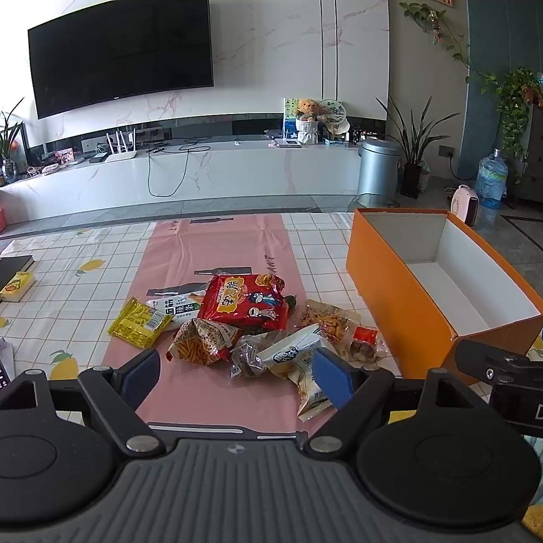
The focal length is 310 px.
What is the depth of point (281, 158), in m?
1.713
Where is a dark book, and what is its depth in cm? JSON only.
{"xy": [3, 268], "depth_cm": 56.0}
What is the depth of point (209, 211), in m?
1.706
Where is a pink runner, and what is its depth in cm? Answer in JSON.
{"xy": [189, 393], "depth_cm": 34.1}
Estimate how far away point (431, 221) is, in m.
0.483
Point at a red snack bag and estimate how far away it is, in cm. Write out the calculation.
Location: (237, 300)
Edges: (205, 294), (287, 304)
Size in pixels = sqrt((287 - 205)^2 + (304 - 294)^2) = 83 px
Actual size ≈ 11.7 cm
Distance from the camera = focal length * actual size / size in pixels = 310 * 11.7 / 83 = 43.7 cm
